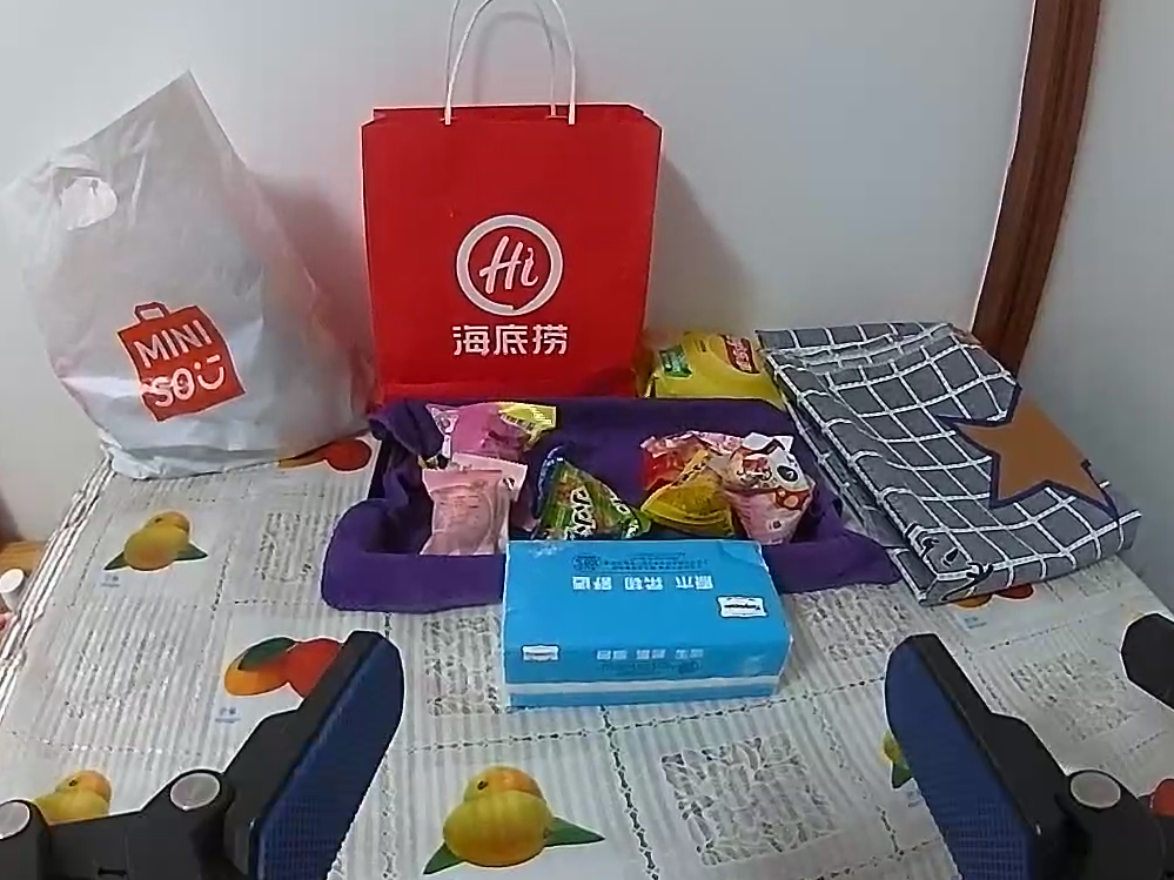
Starting at the middle of the photo, does the path to the grey checked fabric box at (881, 400) head towards or away from the right border?
towards
Looking at this photo directly, which side of the picture is the grey checked fabric box at (881, 400) on, right or left?
right
Which half of the frame is the worse place to drop a tool that must not touch the part of the purple cloth-lined tray at (373, 564), right or left?
left
